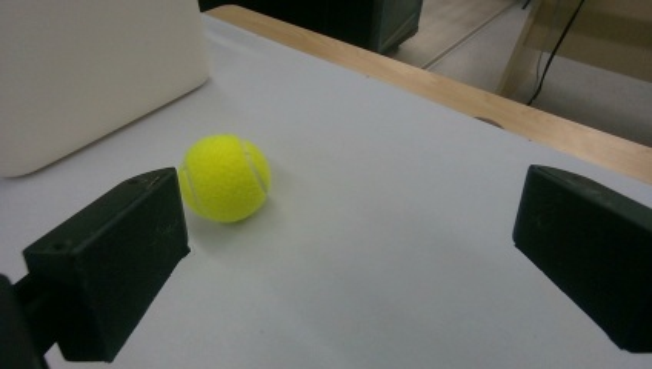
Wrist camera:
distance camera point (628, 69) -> 1.235 m or so.
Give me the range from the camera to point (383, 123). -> It's 0.364 m away.
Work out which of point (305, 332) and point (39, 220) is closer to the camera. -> Looks like point (305, 332).
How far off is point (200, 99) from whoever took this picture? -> Somewhere near 0.393 m.
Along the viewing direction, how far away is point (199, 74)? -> That's 0.389 m.
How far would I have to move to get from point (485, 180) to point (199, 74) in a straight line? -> Straight line: 0.330 m.
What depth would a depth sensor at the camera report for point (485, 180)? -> The camera is 0.304 m from point (485, 180).
